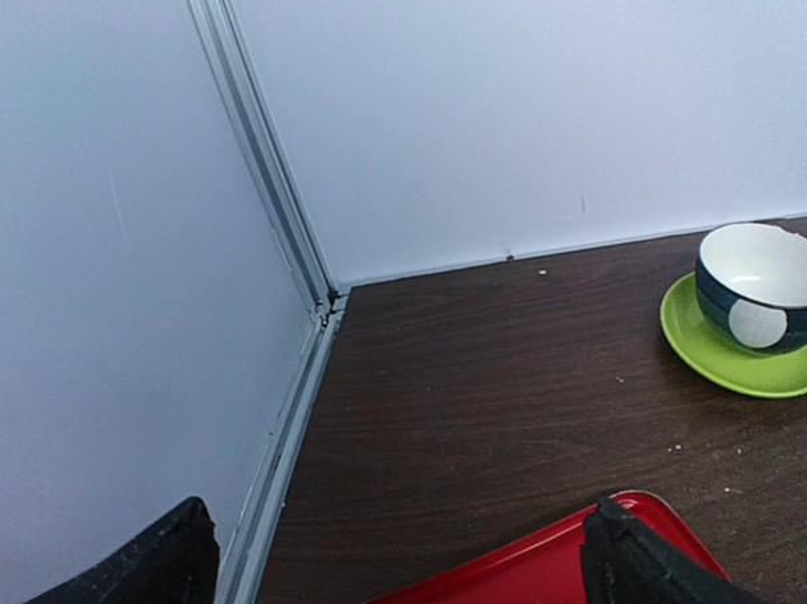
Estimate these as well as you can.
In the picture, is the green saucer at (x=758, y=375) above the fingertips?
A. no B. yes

B.

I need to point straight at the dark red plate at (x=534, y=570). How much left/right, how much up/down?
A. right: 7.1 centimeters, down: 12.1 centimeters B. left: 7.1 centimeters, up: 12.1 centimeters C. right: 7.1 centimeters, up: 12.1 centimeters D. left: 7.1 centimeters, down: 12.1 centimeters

A.

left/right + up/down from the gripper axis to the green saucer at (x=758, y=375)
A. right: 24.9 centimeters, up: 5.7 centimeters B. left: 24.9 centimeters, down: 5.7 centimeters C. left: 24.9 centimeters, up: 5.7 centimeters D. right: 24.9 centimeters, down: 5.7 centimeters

D.

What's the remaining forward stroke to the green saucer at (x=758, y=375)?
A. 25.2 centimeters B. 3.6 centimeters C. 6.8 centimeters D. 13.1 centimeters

D.

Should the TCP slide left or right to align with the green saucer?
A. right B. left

A.

